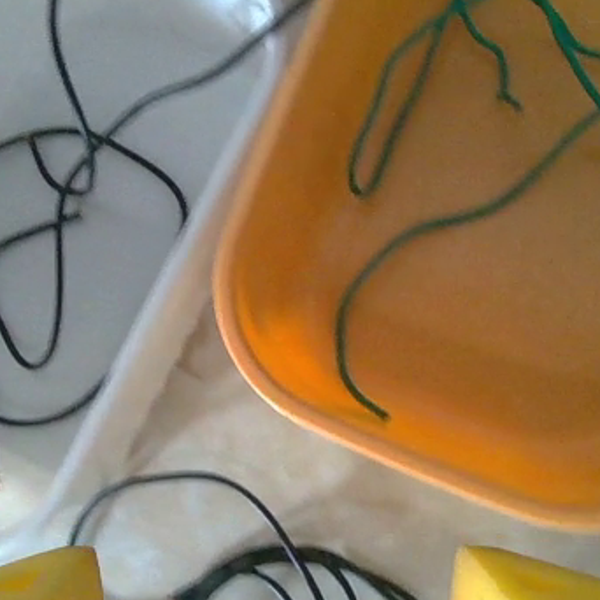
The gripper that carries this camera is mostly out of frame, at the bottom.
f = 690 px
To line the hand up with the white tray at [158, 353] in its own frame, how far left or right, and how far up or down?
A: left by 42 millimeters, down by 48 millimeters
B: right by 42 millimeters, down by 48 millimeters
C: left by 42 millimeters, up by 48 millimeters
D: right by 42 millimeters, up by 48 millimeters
A
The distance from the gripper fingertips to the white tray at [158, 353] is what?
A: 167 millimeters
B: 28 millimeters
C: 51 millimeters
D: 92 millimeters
A
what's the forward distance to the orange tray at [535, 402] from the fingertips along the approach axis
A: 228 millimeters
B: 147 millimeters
B
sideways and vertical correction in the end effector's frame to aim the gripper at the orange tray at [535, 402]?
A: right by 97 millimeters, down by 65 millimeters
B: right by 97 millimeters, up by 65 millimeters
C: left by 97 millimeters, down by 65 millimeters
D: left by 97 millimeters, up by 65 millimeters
A
